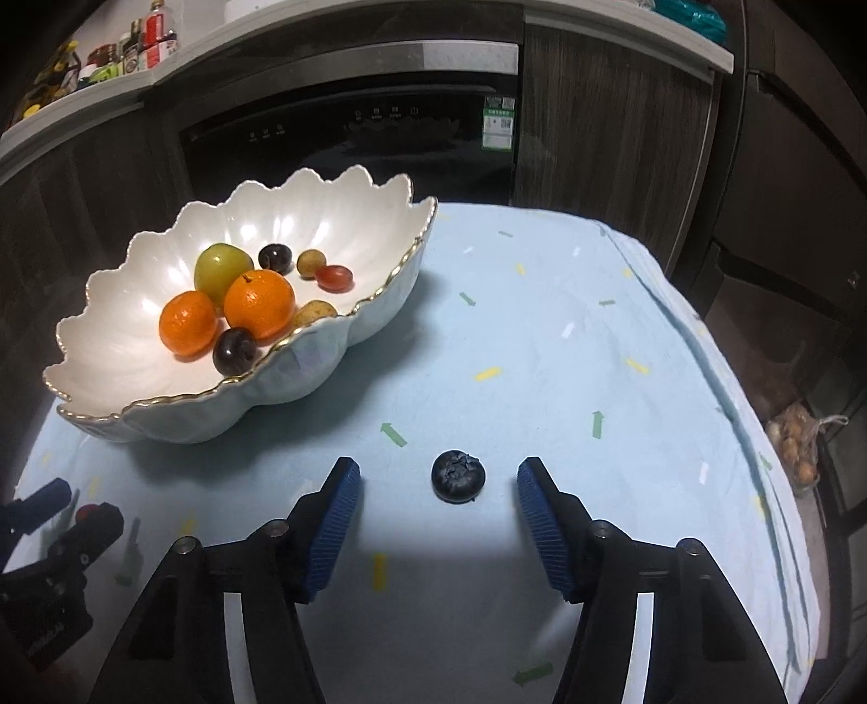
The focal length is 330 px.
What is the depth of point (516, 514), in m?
0.122
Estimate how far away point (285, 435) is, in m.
0.149
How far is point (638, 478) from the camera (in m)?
0.126
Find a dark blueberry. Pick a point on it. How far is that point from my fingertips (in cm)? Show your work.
Where the fingertips would meet: at (440, 465), depth ≈ 12.9 cm
Dark blueberry: at (458, 475), depth ≈ 12.4 cm
Ahead = object depth - fingertip depth = 12.4 - 12.9 = -0.5 cm
Right of the fingertips ≈ 0.7 cm
Down from the fingertips ≈ 0.3 cm
Straight-line distance = √(ahead² + right² + down²) = √((-0.5)² + 0.7² + 0.3²) = 0.9 cm
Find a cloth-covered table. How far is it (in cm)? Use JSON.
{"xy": [569, 336], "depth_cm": 19.1}
